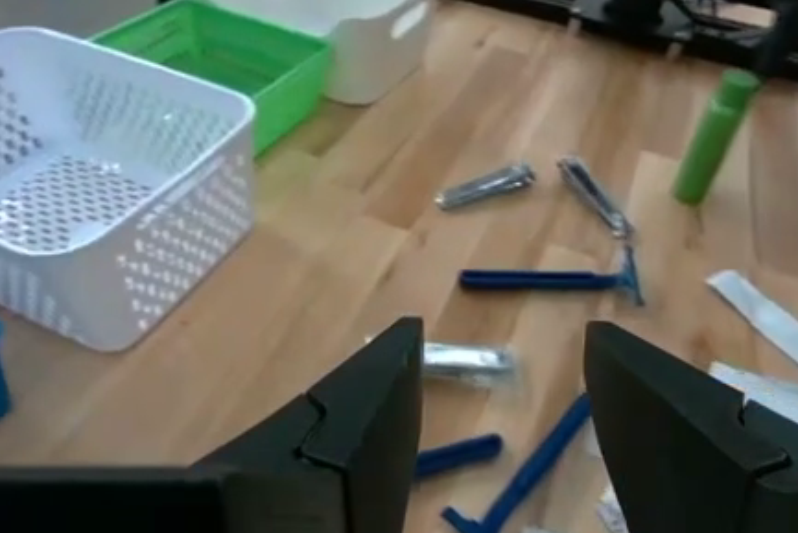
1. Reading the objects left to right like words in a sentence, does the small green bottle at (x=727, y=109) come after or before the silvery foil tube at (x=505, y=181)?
After.
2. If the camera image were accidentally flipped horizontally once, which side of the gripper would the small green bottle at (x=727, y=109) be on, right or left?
Left.
